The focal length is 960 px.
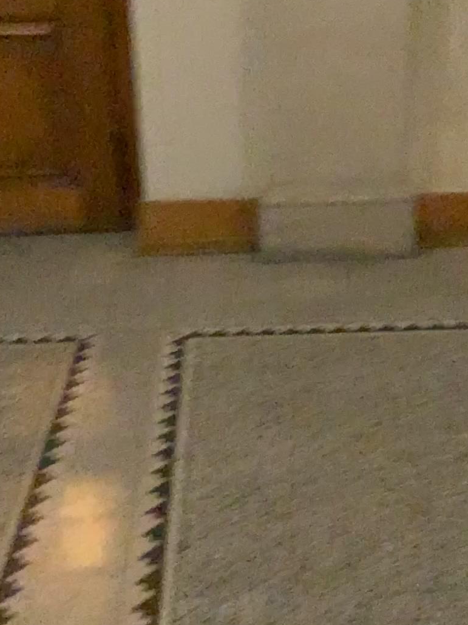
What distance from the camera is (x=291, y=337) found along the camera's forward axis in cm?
319

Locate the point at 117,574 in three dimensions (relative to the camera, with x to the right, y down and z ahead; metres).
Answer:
(-0.25, 0.57, 2.17)

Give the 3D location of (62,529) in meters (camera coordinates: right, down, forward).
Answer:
(-0.40, 0.50, 2.30)

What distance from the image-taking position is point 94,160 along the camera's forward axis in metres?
3.91

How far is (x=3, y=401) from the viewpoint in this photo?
9.40ft

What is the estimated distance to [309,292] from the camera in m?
3.49

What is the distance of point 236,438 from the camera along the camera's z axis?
2.64 metres

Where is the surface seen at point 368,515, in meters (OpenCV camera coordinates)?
(0.32, 0.48, 2.31)

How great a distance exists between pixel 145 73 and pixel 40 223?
0.82m

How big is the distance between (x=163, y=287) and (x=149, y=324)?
31 cm

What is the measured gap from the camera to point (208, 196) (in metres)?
3.79

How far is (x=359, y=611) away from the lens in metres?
2.04

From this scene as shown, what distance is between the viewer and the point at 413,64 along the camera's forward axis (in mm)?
3563

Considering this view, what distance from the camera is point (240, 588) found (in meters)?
2.10
